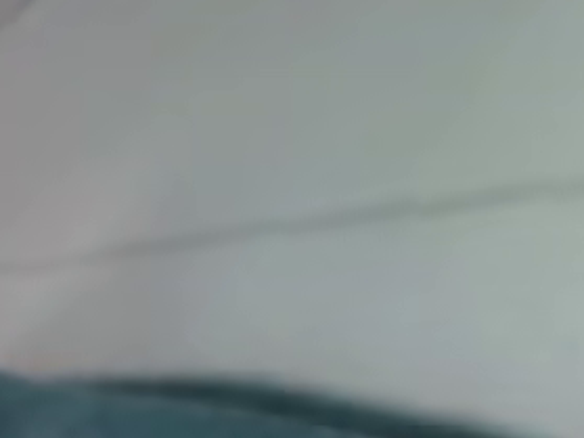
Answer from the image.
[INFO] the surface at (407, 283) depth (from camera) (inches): 18.8
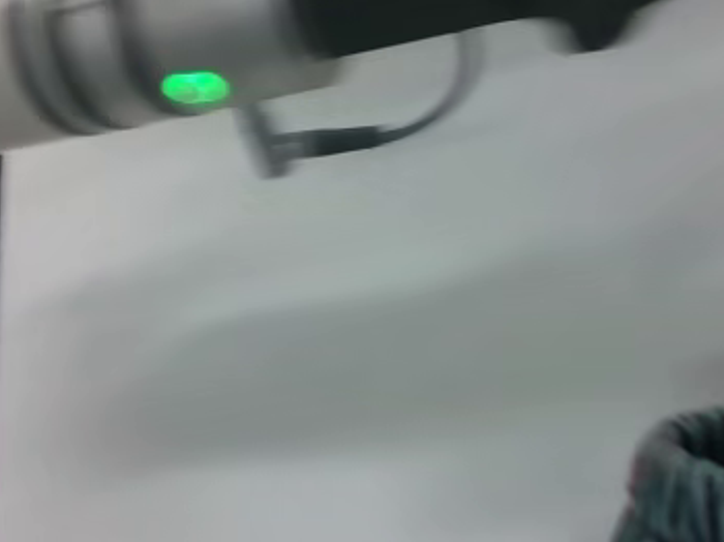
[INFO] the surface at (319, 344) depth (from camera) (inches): 17.1
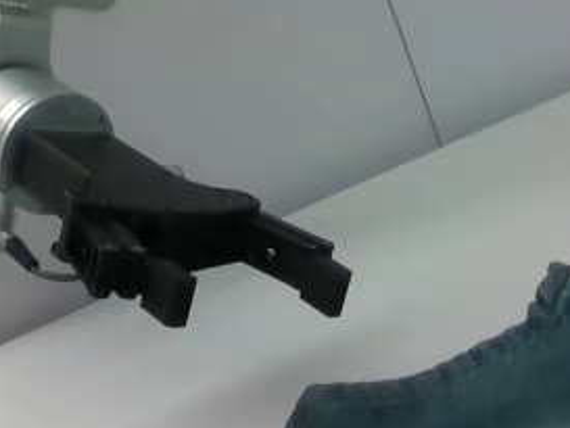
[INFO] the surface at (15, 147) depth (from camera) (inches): 22.4
